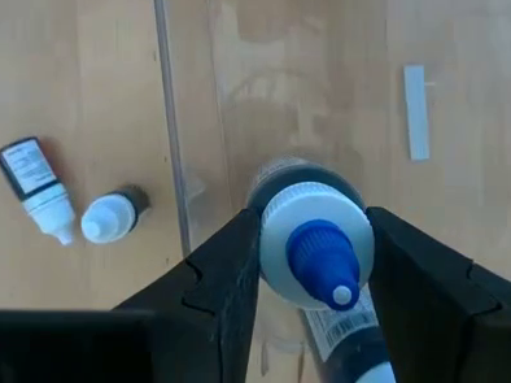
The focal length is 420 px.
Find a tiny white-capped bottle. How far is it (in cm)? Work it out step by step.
Location: (38, 187)
Edges: (13, 143), (69, 244)
Size in the image = sqrt((69 - 13)^2 + (244 - 143)^2) = 115 px
Physical size: about 4.8 cm
Depth = focal length * physical size / size in the image = 420 * 4.8 / 115 = 17.5 cm
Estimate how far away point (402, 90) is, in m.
0.197
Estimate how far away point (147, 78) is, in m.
0.191
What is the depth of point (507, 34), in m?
0.198
